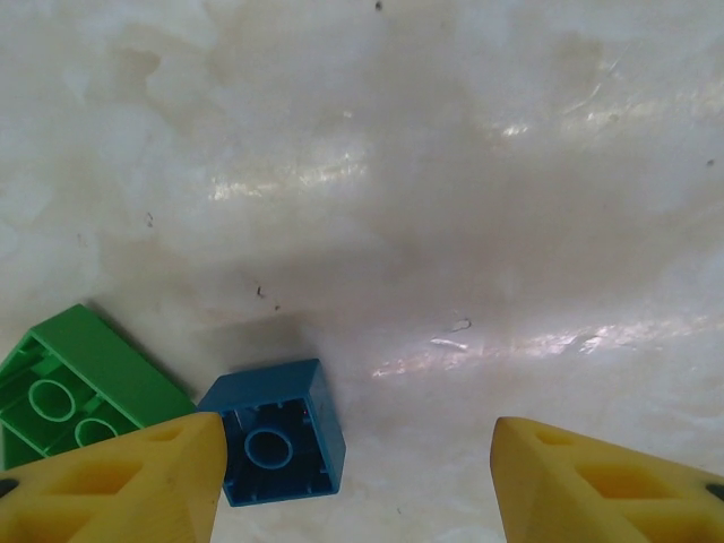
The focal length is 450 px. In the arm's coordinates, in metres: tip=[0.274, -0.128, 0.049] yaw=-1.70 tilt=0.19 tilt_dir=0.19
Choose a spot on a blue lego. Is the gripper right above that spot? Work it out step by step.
Blue lego: pixel (285, 441)
Going straight down, the gripper lands at: (366, 356)
Offset right in the picture ≈ -0.021 m
Offset up in the picture ≈ -0.019 m
Picture right, in the arm's axes = (cos(yaw), sin(yaw)) = (cos(-1.70), sin(-1.70)) = (-0.129, -0.992)
Picture up, in the arm's axes = (-sin(yaw), cos(yaw)) = (0.992, -0.129)
Move = offset right * picture right + offset up * picture up = -0.021 * (-0.129, -0.992) + (-0.019) * (0.992, -0.129) = (-0.016, 0.023) m
Goal = tip + move = (0.274, -0.128) + (-0.016, 0.023) = (0.258, -0.105) m
Distance to move = sqrt((-0.016)^2 + 0.023^2) = 0.028 m
Lined up (within 0.02 m)? 0.028 >= 0.02, so no
